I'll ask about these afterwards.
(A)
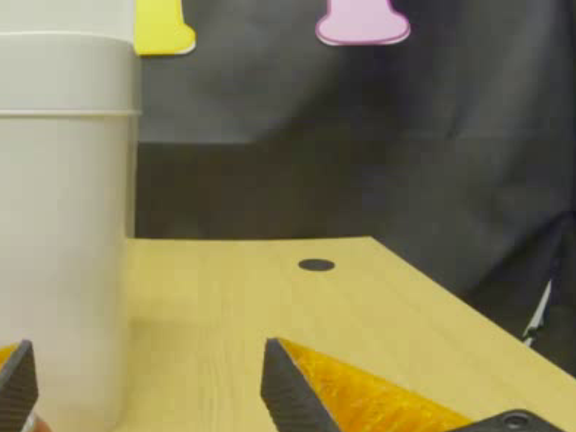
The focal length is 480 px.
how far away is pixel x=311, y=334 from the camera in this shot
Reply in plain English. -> Maybe 49.0 cm.
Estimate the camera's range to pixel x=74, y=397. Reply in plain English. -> The depth is 26.2 cm.
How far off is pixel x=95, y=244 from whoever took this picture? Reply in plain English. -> About 23.7 cm.
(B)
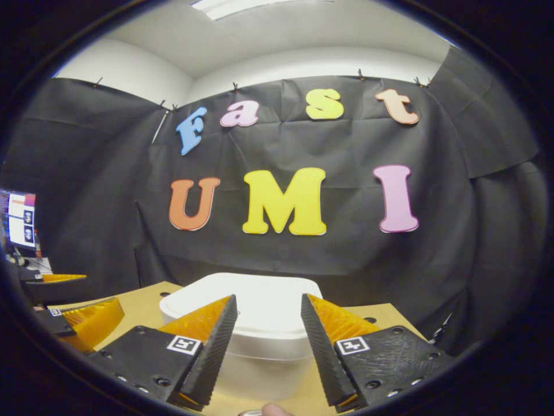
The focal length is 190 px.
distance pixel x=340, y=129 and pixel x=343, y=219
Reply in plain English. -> Looks like 46.5 cm.
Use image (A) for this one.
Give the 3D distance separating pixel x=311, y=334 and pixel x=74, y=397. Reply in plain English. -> About 27.8 cm.
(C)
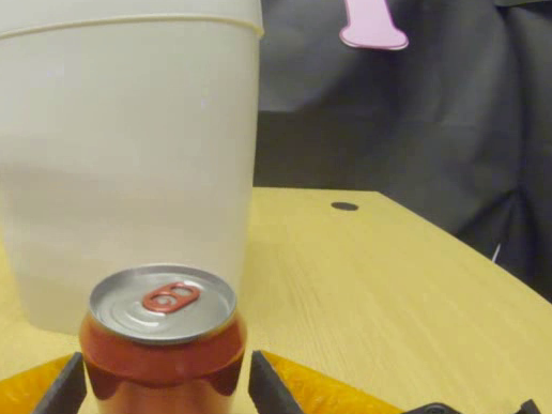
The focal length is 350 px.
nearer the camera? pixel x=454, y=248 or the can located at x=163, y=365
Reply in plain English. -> I'd say the can located at x=163, y=365.
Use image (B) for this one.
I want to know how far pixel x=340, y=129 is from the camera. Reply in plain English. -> Maybe 73.6 cm.
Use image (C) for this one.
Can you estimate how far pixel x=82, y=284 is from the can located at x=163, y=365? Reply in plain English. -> That's roughly 15.4 cm.
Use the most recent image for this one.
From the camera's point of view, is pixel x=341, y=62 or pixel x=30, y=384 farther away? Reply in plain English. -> Probably pixel x=341, y=62.
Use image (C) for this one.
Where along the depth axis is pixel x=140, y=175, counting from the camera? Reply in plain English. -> About 19.7 cm.
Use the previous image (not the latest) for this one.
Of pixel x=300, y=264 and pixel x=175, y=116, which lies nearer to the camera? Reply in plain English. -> Pixel x=300, y=264 is closer to the camera.
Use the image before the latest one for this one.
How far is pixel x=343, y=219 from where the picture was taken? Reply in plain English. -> I'd say 67.2 cm.
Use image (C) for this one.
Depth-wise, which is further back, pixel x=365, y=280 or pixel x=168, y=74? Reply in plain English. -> I think pixel x=365, y=280.
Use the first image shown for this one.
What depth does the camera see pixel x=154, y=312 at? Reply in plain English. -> 52.4 cm or so.
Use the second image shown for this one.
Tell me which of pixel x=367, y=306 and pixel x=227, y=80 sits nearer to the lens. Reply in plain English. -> I'd say pixel x=367, y=306.
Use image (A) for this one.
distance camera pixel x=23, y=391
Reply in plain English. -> Close to 12.1 cm.
